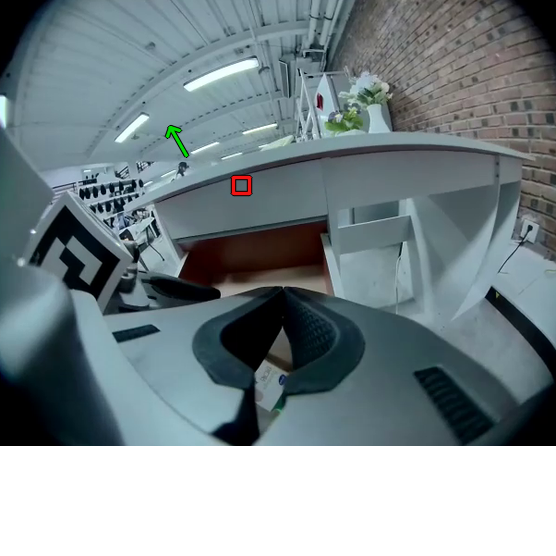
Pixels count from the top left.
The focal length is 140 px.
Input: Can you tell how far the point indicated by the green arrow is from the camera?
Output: 2918 millimeters
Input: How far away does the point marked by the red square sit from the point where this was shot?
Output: 197 millimeters
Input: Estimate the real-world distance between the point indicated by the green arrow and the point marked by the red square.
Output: 4842 millimeters
